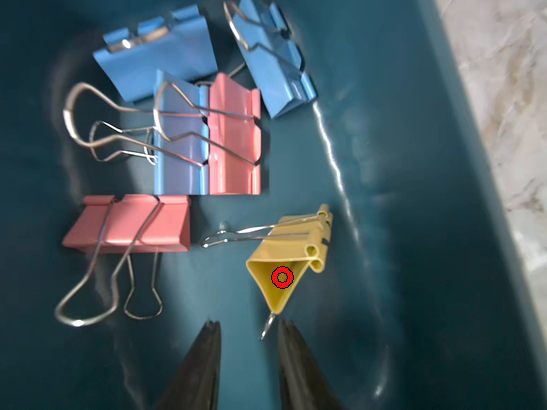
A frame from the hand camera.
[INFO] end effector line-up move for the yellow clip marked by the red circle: 0.011 meters right, then 0.027 meters up
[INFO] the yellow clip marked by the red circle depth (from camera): 0.084 meters
